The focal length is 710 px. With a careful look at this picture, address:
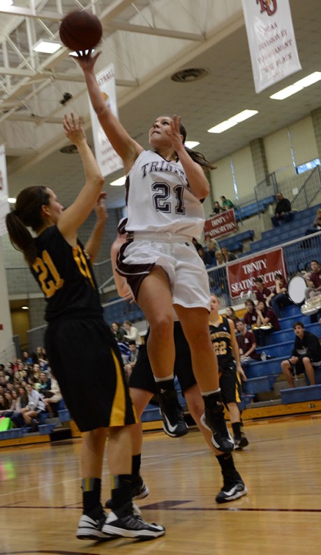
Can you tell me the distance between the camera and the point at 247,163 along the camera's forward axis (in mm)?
22422

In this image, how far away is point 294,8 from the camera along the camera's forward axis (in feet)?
44.7

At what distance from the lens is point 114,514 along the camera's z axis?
2699mm

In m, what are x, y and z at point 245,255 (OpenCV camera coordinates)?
(2.15, -0.56, 17.91)

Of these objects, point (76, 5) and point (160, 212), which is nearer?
point (160, 212)

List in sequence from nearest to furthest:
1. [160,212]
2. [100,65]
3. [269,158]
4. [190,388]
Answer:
[160,212] < [190,388] < [100,65] < [269,158]

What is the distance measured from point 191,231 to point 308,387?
6.61 metres

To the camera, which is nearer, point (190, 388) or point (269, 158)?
point (190, 388)

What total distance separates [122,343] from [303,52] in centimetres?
763

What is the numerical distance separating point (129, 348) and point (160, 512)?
37.4 ft

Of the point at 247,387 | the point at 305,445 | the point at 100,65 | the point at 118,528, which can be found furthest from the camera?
the point at 100,65

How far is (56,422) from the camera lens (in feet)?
50.6

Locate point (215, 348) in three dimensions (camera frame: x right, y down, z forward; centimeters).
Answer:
(52, 68, 681)

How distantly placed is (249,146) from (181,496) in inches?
775

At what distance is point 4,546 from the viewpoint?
9.42 ft

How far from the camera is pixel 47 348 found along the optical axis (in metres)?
2.96

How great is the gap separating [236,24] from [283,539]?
12915 millimetres

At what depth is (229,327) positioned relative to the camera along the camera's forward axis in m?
7.10

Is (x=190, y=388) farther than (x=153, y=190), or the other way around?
(x=190, y=388)

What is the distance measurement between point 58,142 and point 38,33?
346 cm

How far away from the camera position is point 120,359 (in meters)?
2.94

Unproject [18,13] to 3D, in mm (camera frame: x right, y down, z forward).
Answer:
(-2477, -4601, 12406)

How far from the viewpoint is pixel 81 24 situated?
3.36 m
